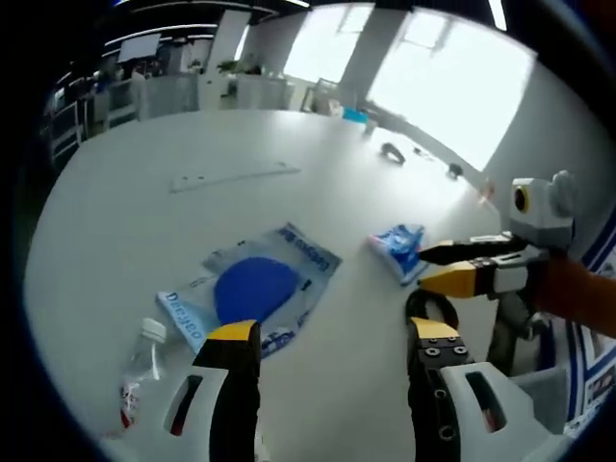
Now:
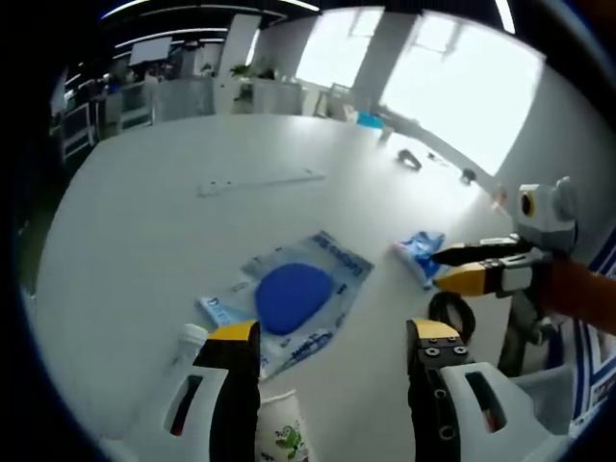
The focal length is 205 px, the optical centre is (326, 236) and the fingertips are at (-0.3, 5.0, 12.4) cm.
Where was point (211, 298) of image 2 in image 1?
[170, 293]
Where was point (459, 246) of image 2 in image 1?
[447, 244]
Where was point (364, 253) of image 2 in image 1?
[333, 247]
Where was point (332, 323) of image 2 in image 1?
[294, 322]
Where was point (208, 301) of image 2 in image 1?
[166, 296]
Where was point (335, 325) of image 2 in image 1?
[297, 324]
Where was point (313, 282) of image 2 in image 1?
[276, 277]
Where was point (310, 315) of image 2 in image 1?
[271, 312]
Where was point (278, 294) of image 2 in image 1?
[239, 289]
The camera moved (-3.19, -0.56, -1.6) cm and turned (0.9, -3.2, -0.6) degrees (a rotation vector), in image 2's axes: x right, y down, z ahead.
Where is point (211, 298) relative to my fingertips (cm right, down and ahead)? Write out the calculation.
Match in image 1: (170, 293)
Lens distortion: too large to triangulate
Depth by eye ~ 18.9 cm
Right of the camera ~ -12.5 cm
Down from the camera ~ 6.7 cm
From the fingertips = (right, down, depth) - fingertips = (-12.5, 6.7, 18.9) - (-0.3, 5.0, 12.4) = (-12.2, 1.7, 6.5) cm
Would closing now pinch that exact spot? no
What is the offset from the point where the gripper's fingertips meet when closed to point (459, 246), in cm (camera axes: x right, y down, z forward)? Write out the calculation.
Match in image 1: (447, 244)
Lens distortion: too large to triangulate
Depth by eye ~ 21.4 cm
Right of the camera ~ 16.3 cm
Down from the camera ~ 1.3 cm
From the fingertips = (right, down, depth) - fingertips = (16.3, 1.3, 21.4) - (-0.3, 5.0, 12.4) = (16.6, -3.7, 9.0) cm
Would closing now pinch that exact spot? no
